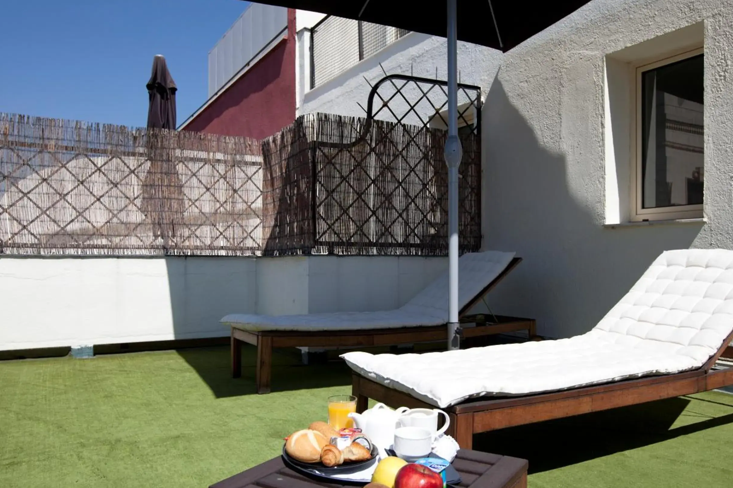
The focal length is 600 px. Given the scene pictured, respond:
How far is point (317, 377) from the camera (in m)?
4.29

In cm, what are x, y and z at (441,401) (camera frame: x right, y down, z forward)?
(26, 54, 204)

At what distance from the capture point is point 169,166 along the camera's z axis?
576 cm

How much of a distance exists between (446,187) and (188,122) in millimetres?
12090

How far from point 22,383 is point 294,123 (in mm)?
2877

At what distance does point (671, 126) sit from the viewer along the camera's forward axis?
4.38 meters

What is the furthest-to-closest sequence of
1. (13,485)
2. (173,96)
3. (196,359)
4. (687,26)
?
(173,96)
(196,359)
(687,26)
(13,485)

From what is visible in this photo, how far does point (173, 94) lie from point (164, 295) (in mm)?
4836

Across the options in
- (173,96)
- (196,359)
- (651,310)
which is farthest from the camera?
(173,96)

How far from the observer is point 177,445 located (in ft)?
8.78

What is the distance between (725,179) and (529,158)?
68.5 inches

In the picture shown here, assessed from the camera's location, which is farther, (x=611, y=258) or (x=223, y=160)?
(x=223, y=160)

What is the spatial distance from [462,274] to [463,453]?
3.25 meters

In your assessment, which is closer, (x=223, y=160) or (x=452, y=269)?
(x=452, y=269)

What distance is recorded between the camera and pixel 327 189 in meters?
5.09

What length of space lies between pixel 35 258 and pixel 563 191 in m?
4.46

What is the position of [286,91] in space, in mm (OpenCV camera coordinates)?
(-1282, -2458, 9825)

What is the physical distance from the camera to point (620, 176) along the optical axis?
4.48 metres

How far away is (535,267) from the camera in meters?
5.06

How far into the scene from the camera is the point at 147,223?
5687mm

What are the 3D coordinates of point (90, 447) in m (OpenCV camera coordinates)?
(-1.22, 0.90, 2.68)

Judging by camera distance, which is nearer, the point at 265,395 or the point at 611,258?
the point at 265,395

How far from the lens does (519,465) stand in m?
1.48
